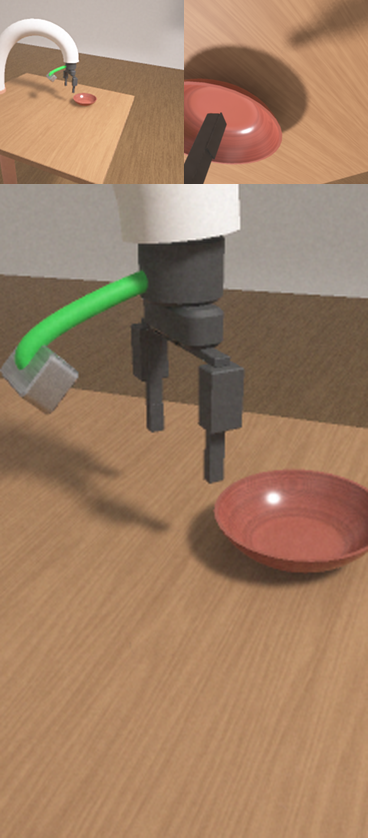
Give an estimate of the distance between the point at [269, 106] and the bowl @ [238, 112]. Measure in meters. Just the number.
0.035

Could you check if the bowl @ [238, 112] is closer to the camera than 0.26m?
yes

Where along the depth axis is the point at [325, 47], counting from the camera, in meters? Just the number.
0.147

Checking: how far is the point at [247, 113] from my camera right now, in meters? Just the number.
0.208

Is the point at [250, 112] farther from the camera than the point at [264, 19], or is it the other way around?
point at [250, 112]

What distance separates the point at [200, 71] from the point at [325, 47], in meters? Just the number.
0.115

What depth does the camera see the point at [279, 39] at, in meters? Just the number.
0.148

